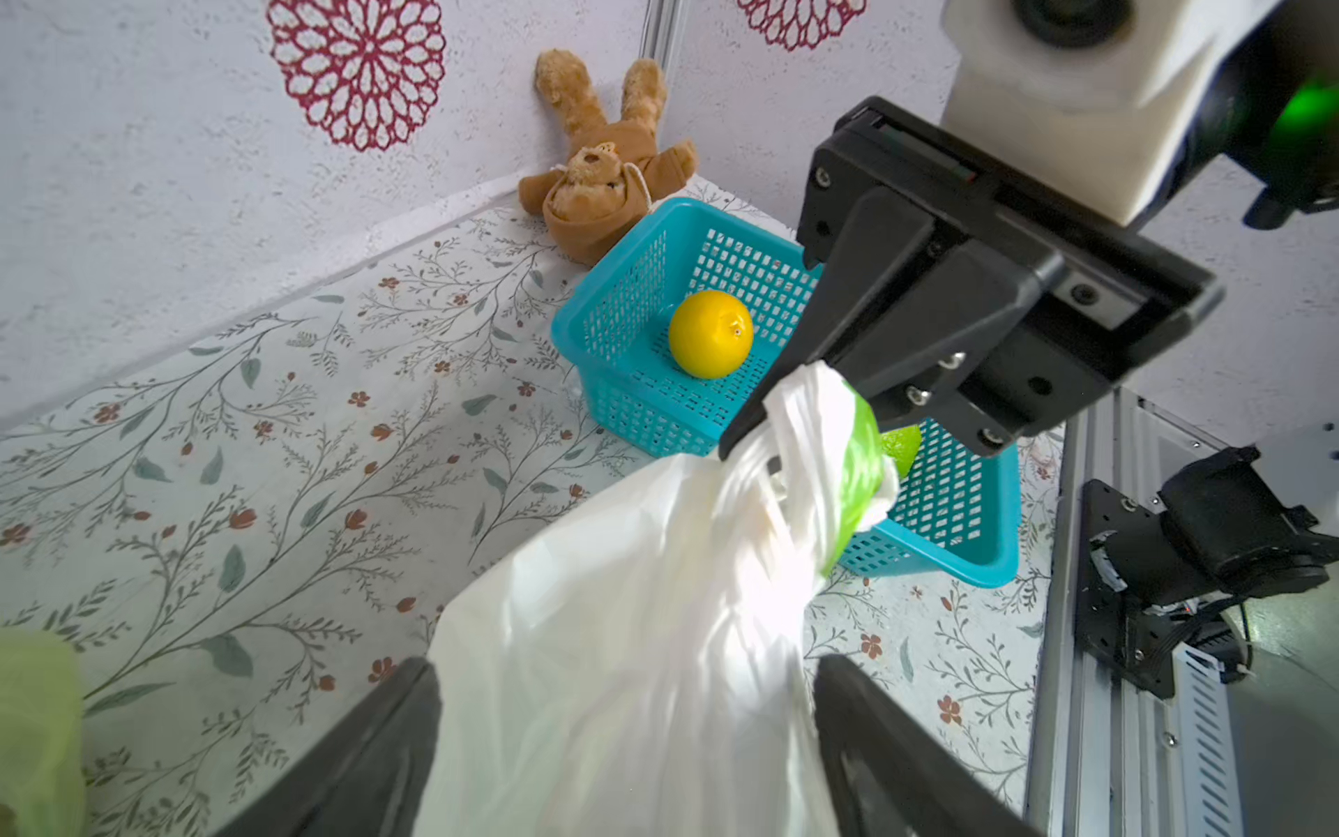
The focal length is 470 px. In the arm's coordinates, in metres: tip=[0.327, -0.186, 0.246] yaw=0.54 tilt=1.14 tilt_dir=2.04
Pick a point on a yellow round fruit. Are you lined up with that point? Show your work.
Yellow round fruit: at (710, 333)
Going straight down, the gripper lands at: (575, 763)
Error right in the image ≈ 0.097 m
Error up in the image ≈ 0.308 m
Image right, in the arm's axes = (cos(yaw), sin(yaw)) = (cos(0.54), sin(0.54)) = (0.858, 0.514)
Image up, in the arm's axes = (-sin(yaw), cos(yaw)) = (-0.514, 0.858)
Move = error right × image right + error up × image up = 0.097 × (0.858, 0.514) + 0.308 × (-0.514, 0.858) = (-0.075, 0.314) m
New position = tip + move = (0.327, -0.186) + (-0.075, 0.314) = (0.252, 0.128) m
Distance to move = √((-0.075)² + 0.314²) = 0.323 m
Lined up (within 0.02 m)? 0.323 ≥ 0.02, so no
